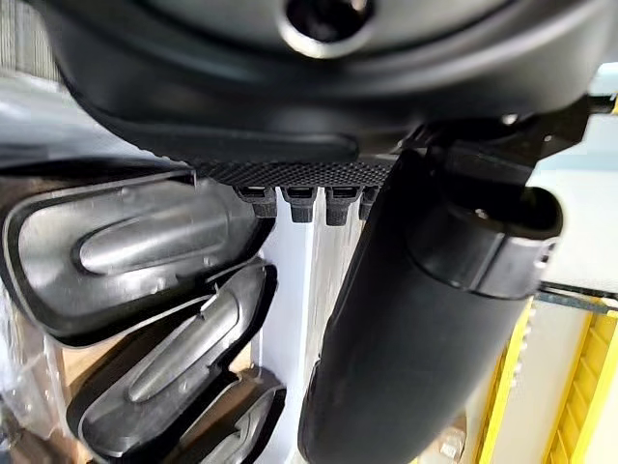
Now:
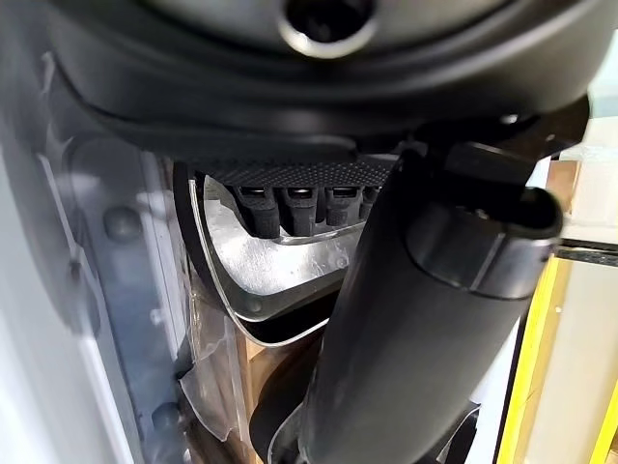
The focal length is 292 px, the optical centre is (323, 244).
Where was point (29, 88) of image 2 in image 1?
out of view
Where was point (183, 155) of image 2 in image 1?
on the gripper
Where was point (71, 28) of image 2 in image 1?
on the gripper
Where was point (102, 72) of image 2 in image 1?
on the gripper
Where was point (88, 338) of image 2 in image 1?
out of view
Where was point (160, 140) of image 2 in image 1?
on the gripper
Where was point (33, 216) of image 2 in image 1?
out of view
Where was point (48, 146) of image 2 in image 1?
out of view
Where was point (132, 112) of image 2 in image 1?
on the gripper
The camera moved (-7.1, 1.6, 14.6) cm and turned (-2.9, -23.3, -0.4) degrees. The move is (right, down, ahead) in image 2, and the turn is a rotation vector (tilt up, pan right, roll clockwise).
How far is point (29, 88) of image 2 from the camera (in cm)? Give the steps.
Same point in image 1: out of view, so can't triangulate
Estimated depth ≈ 11.3 cm
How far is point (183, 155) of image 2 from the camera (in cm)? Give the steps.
Same point in image 1: it moves with the camera, so can't triangulate
Estimated depth ≈ 6.0 cm
